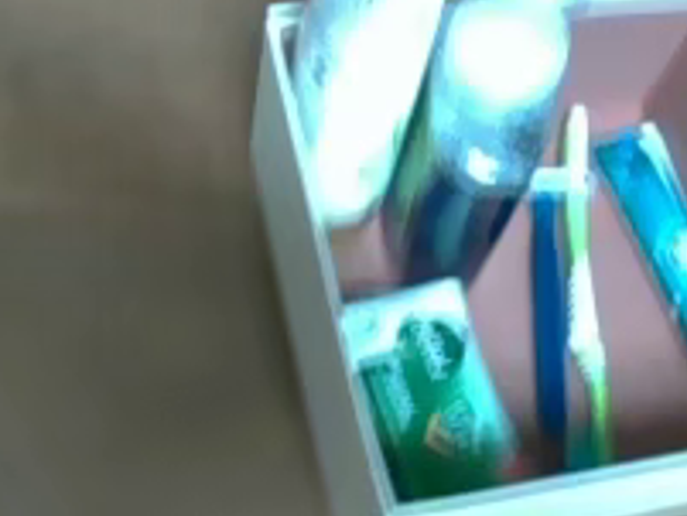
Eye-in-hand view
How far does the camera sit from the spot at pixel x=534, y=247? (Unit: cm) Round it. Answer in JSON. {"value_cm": 48}
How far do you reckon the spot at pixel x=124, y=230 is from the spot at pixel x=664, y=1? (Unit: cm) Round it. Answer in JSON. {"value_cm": 24}
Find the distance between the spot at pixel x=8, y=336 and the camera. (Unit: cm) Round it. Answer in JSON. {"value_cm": 44}
